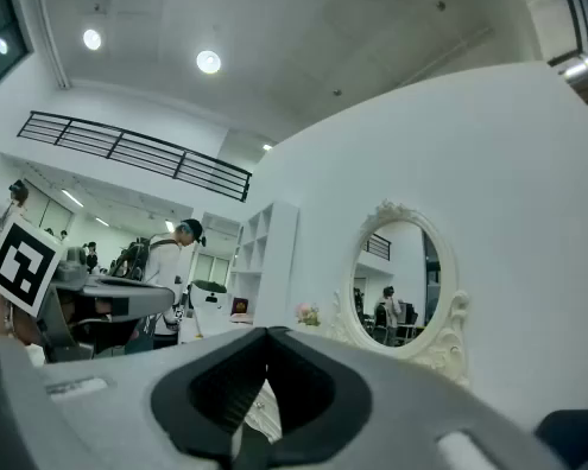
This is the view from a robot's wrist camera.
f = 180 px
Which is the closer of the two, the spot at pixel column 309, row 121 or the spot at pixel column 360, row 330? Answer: the spot at pixel column 360, row 330
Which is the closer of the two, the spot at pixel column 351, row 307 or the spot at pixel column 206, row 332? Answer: the spot at pixel column 351, row 307
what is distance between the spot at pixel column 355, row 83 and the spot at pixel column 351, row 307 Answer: 5.0 m
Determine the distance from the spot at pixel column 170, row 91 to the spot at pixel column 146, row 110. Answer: 0.7 m
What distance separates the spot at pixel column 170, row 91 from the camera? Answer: 3.0 m
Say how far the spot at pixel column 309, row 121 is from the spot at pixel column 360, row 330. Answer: 5.0 m
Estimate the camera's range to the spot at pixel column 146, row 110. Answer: 2.9 m
